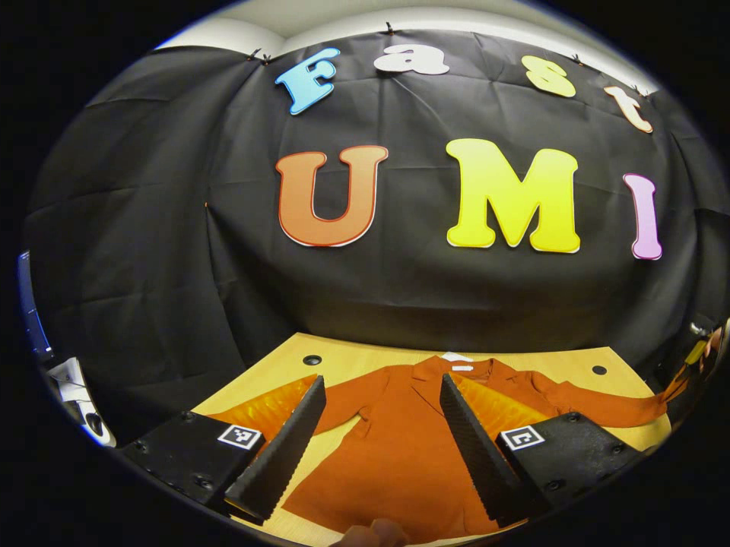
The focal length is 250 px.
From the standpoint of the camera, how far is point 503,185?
403 millimetres

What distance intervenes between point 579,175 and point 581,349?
1.800ft

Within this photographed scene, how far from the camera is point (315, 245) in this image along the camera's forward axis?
55.5cm

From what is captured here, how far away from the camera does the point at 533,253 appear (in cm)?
41.5

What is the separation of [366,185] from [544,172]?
397 mm

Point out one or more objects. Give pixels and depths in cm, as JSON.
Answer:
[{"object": "whole orange garment", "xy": [406, 449], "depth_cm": 26.9}, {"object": "table", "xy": [352, 362], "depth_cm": 56.6}]

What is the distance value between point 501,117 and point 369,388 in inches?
29.07

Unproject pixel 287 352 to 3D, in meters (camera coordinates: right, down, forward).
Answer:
(-0.219, 0.245, 0.614)

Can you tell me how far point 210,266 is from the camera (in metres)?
0.624

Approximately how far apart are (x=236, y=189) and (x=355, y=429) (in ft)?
2.294

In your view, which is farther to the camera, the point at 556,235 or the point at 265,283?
the point at 265,283

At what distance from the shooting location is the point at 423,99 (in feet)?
1.395

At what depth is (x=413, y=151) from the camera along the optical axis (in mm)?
463

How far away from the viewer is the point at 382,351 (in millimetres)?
616

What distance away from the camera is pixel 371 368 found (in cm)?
54.1

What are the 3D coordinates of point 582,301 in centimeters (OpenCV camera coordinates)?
(53.3, 7.9, 42.1)

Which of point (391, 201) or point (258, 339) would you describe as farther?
point (258, 339)

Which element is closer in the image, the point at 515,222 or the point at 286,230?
the point at 515,222
